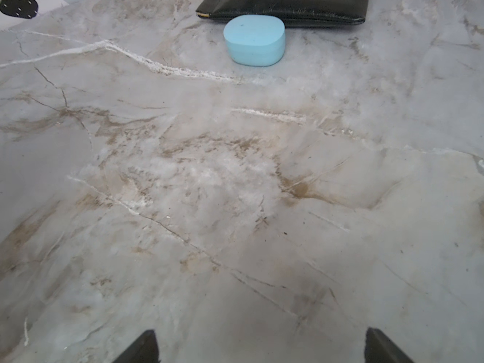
How far in front of the end effector tip, along its axis, is the black case at (308, 6)?
A) 12 centimeters
B) 42 centimeters
C) 81 centimeters
D) 22 centimeters
=> D) 22 centimeters
Vertical misalignment, gripper frame, to the black case at (308, 6): how much and which way?
A) 14 centimeters down
B) 14 centimeters up
=> B) 14 centimeters up
Looking down from my wrist, is the black case at (308, 6) off to my left?
A) Yes
B) No
=> B) No
